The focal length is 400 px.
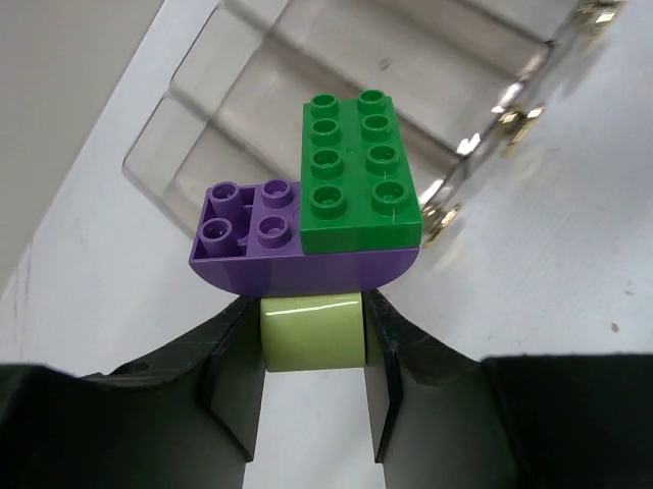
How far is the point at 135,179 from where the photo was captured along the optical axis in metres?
0.40

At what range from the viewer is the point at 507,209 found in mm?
287

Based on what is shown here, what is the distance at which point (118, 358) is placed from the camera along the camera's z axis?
1.304ft

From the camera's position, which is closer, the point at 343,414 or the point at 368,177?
the point at 368,177

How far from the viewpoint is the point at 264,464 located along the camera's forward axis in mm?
340

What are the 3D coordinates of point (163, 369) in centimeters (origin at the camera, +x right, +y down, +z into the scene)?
(-3.0, 2.2, 7.3)

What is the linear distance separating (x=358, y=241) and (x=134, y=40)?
1.372 feet

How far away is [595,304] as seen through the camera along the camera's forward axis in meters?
0.27

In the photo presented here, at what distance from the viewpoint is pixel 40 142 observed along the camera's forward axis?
0.39m

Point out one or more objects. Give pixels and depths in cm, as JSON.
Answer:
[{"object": "purple lego", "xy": [256, 245], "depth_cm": 11.2}, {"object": "lime-yellow lego", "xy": [312, 332], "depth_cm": 12.3}, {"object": "green lego", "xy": [357, 174], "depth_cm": 11.2}]

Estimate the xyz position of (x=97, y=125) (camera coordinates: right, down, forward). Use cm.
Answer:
(-24.7, -13.3, 42.2)

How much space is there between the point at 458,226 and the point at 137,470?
0.28 m

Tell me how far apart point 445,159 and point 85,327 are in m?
0.39

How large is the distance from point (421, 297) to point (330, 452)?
147 millimetres

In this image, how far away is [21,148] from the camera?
380mm

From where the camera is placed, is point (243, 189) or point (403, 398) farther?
point (243, 189)

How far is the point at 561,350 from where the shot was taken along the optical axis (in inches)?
10.68

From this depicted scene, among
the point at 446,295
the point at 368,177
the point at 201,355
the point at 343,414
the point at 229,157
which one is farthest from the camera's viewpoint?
the point at 229,157
